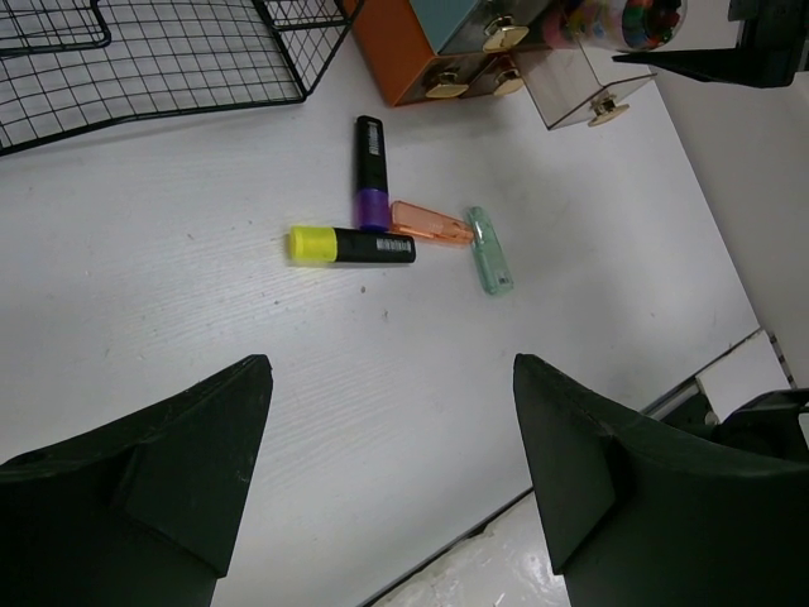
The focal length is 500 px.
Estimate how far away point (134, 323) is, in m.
0.308
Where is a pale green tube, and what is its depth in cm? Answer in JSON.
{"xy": [491, 251], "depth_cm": 45.4}
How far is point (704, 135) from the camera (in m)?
0.682
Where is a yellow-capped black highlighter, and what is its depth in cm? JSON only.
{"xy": [350, 245], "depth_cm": 38.0}
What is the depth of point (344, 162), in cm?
41.3
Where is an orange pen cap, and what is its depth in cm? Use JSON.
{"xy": [430, 221], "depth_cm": 42.7}
